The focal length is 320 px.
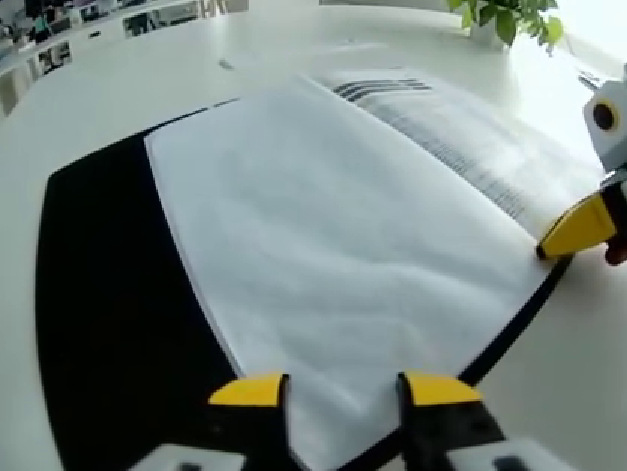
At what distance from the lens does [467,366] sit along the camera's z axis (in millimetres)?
125

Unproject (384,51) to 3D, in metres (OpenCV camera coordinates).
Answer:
(0.115, -0.313, 0.463)

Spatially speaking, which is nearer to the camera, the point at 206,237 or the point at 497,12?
the point at 206,237

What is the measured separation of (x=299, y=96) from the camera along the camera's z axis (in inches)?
11.45

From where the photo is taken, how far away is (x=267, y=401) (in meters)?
0.09

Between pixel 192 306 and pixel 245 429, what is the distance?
9.0 centimetres

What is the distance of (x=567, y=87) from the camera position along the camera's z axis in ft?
1.65

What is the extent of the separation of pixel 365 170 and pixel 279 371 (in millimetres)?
144

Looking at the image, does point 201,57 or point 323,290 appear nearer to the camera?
point 323,290

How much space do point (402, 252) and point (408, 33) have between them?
680 mm

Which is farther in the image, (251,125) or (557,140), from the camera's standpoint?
(557,140)

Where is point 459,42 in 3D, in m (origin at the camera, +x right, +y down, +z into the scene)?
(0.349, -0.477, 0.612)

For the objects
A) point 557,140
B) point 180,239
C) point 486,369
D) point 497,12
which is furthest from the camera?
point 497,12

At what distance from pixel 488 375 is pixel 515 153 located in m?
0.21

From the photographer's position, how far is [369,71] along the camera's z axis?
34.9cm

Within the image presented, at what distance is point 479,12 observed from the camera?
1.874 ft

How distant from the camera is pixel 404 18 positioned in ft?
2.59

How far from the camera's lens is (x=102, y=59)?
0.54 metres

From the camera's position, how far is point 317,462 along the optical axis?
0.330ft

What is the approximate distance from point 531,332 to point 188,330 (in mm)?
178

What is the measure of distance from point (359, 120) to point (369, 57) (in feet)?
0.83

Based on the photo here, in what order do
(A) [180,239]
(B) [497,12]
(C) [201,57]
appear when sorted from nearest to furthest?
(A) [180,239], (C) [201,57], (B) [497,12]

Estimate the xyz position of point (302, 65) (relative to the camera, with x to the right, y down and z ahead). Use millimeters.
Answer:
(-20, -233, 390)
